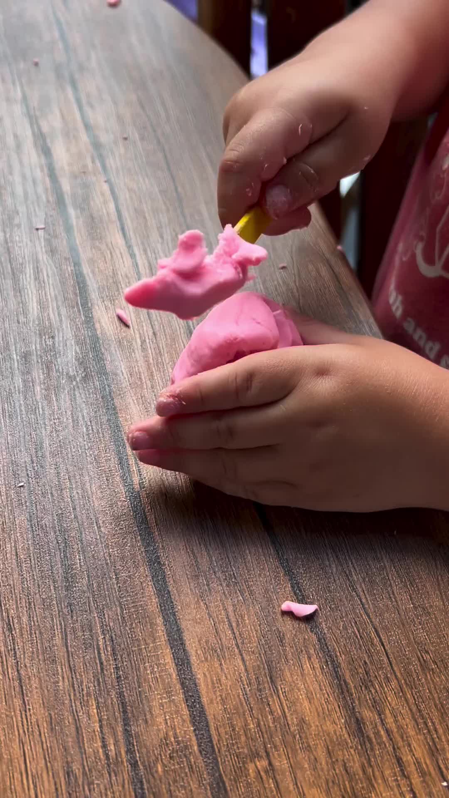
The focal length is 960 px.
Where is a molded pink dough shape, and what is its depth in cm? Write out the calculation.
Pixel: (196, 275)
Endpoints: (129, 304), (262, 247)
Size in pixels = √((262 - 129)² + (304 - 247)²) = 145 px
Real size ≈ 5.0 cm
Depth = focal length · real size / size in pixels = 960 · 5.0 / 145 = 33.1 cm
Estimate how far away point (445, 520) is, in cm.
35.1
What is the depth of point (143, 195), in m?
0.46
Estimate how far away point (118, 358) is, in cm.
38.8
